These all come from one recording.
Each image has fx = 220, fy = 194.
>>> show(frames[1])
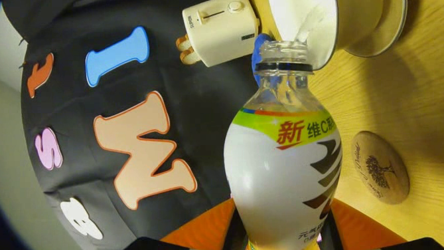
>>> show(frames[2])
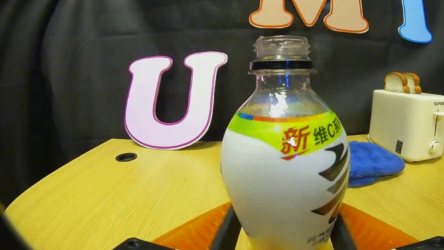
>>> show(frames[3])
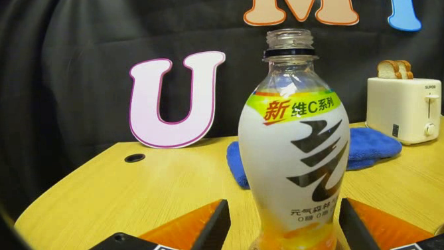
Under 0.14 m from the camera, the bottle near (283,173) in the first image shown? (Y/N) Y
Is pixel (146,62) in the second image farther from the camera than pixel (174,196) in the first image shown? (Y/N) N
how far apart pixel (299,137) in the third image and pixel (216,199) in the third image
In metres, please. approx. 0.232 m
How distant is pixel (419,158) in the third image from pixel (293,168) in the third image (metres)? approx. 0.360 m
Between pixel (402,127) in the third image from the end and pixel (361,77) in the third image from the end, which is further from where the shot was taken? pixel (361,77) in the third image from the end
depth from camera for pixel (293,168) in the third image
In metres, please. approx. 0.089 m
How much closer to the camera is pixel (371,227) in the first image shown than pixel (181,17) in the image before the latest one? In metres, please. 0.441 m
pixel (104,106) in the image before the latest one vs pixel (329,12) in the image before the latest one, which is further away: pixel (104,106) in the image before the latest one
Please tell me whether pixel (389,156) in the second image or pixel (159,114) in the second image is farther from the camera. pixel (159,114) in the second image
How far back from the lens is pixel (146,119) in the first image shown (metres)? approx. 0.699 m
